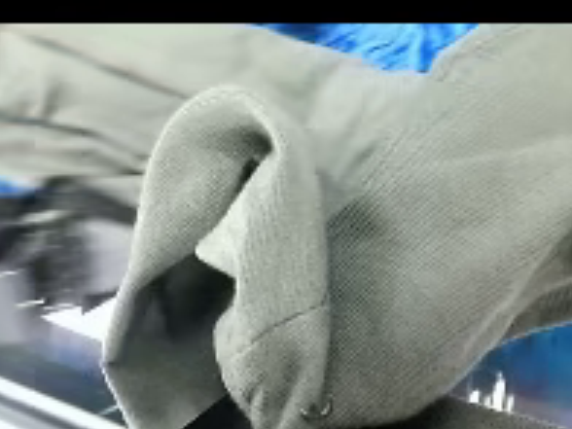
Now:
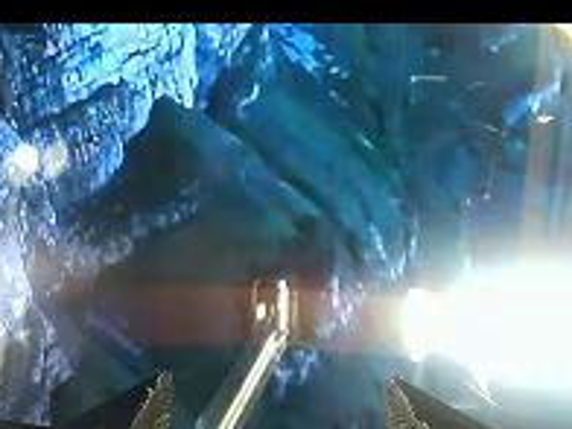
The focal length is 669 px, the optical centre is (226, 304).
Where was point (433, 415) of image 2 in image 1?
on the gripper
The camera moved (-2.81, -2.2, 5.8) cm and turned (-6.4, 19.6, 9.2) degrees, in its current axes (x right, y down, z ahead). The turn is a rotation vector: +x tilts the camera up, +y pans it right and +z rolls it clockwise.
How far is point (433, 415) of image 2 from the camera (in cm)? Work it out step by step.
Match in image 1: it moves with the camera, so can't triangulate
Depth ≈ 15.0 cm
